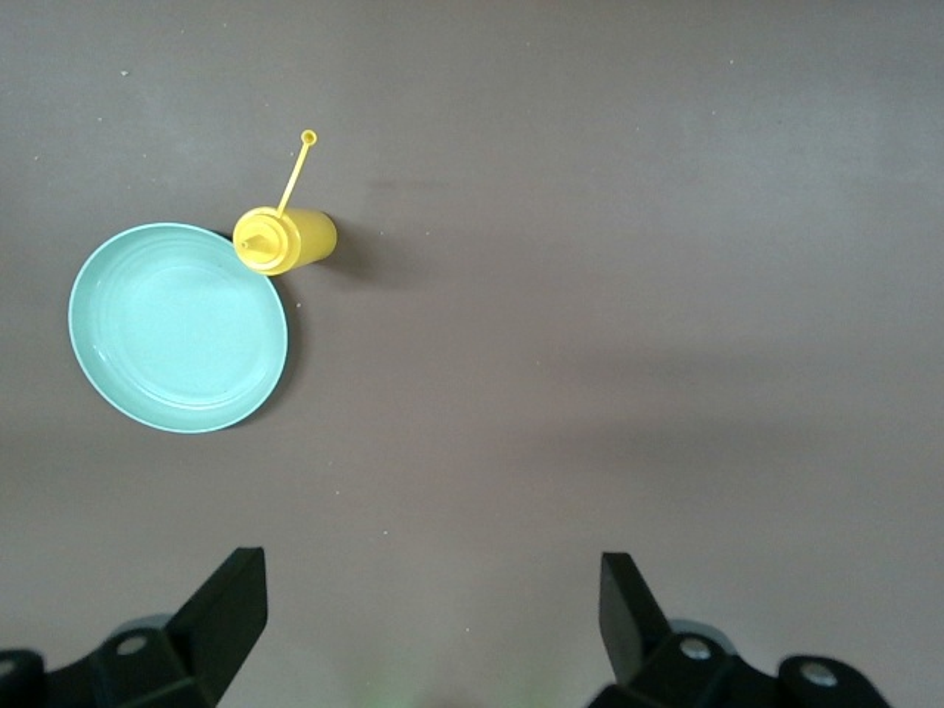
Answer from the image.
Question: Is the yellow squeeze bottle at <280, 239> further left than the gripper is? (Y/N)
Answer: Y

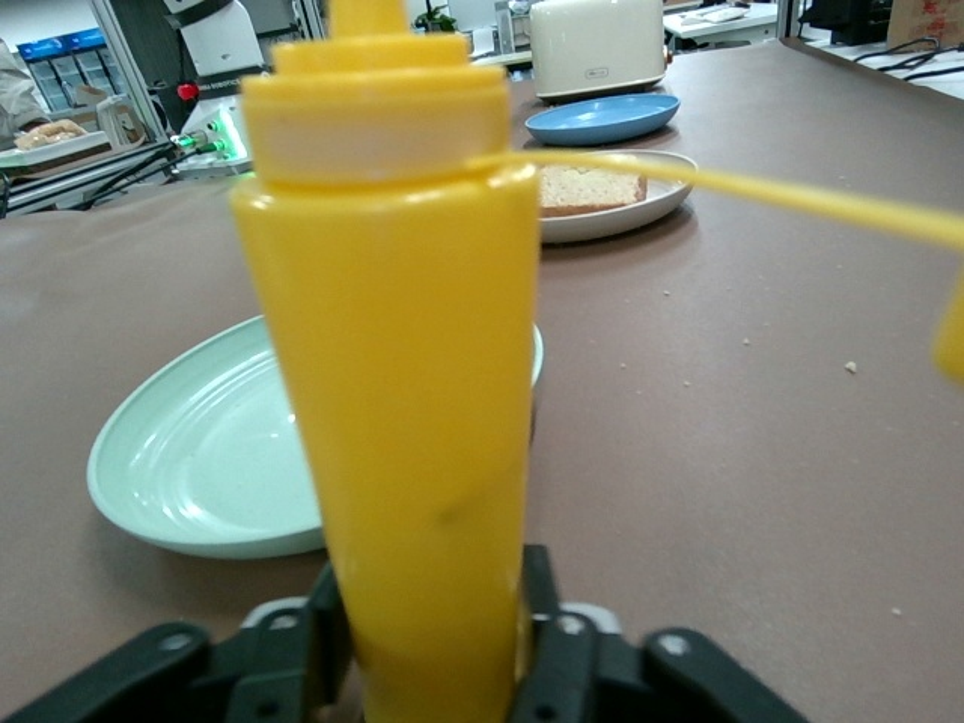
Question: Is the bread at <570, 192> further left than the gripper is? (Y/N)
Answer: N

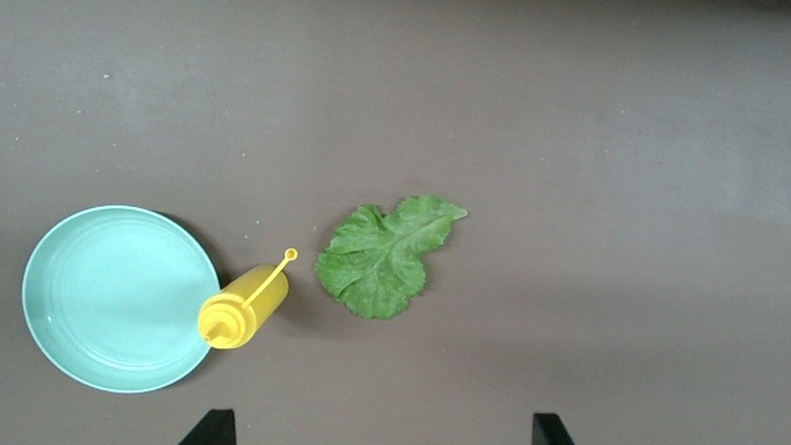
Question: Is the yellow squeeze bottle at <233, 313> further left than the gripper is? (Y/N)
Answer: Y

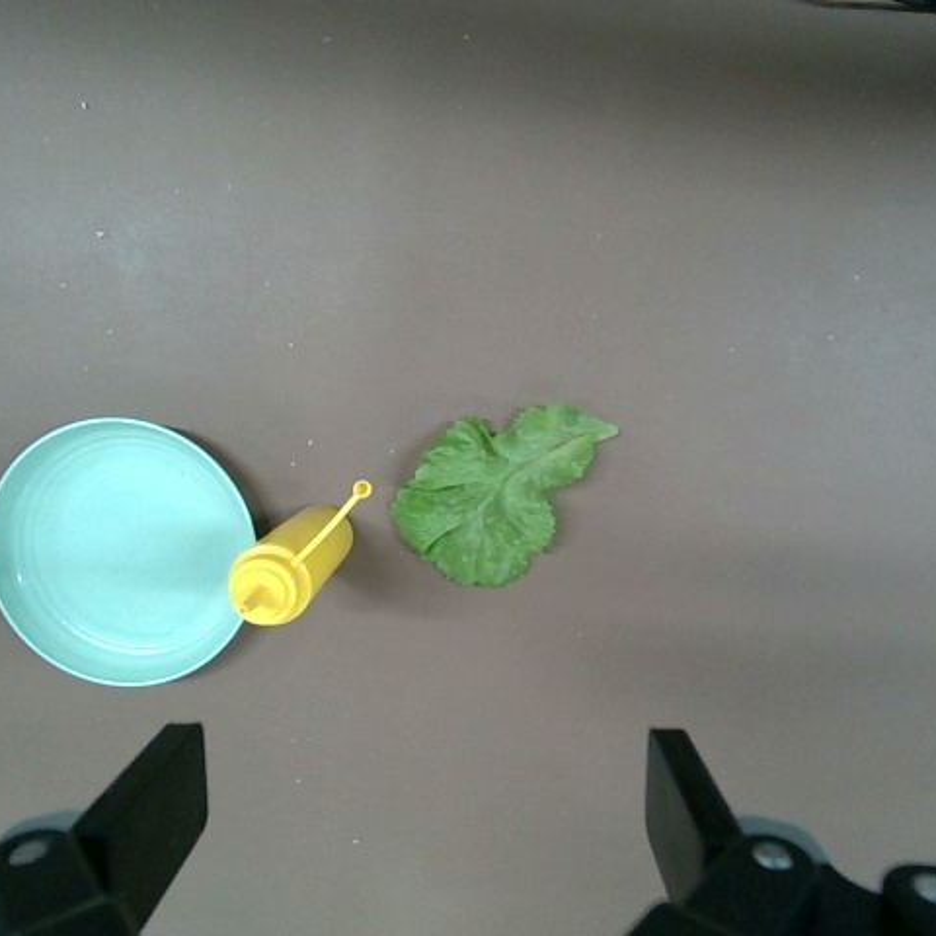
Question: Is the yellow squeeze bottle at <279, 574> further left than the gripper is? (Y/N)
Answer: Y

